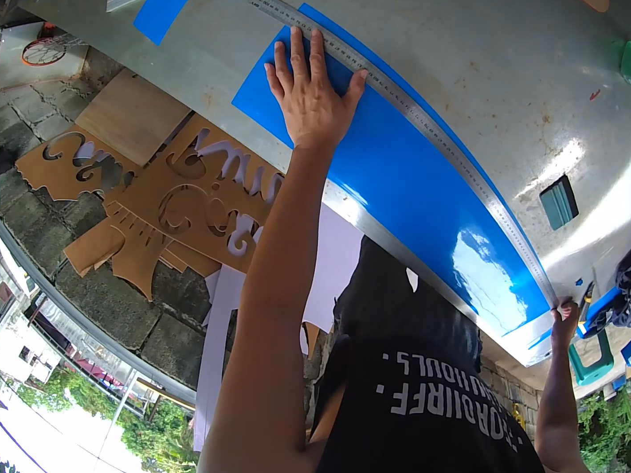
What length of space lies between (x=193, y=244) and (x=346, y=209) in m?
0.742

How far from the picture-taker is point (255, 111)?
0.387 m

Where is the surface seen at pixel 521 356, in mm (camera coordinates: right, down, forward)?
(682, 396, 645)

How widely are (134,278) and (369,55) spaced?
36.64 inches

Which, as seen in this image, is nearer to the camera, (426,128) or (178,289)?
(426,128)

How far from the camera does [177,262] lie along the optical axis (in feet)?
3.065

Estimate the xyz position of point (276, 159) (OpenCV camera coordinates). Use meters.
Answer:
(-0.065, -0.128, 0.440)

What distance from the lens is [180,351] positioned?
75.0 centimetres

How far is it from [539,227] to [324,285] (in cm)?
94.6

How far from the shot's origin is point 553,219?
371 mm

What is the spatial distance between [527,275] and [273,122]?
23.62 inches

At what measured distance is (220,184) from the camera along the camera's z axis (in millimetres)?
1167

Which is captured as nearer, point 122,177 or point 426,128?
point 426,128

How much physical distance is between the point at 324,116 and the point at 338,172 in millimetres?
114

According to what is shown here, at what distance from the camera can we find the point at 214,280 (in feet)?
3.166

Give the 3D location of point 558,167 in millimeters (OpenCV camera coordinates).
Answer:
(411, -124, 313)

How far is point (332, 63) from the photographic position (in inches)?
13.12

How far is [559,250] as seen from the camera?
0.402 meters

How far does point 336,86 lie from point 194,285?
85.7 centimetres

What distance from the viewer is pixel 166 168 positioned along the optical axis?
105.7cm
